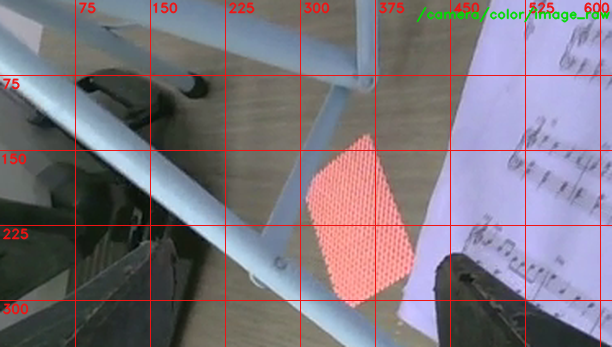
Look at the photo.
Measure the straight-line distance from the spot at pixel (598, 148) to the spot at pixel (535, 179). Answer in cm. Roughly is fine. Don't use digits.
Three centimetres
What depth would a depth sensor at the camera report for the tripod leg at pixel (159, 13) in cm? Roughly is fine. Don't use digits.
Twenty-eight centimetres
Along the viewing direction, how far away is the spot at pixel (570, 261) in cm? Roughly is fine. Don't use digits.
Twenty-nine centimetres
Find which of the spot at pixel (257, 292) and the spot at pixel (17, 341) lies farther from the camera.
The spot at pixel (257, 292)
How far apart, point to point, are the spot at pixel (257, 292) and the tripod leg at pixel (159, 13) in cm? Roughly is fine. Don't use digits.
Twenty-four centimetres
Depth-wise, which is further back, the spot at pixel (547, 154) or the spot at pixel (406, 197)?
The spot at pixel (406, 197)
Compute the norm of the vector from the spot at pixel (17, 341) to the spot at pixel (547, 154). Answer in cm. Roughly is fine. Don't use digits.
Twenty-eight centimetres
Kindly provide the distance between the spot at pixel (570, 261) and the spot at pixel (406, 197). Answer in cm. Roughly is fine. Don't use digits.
Eleven centimetres
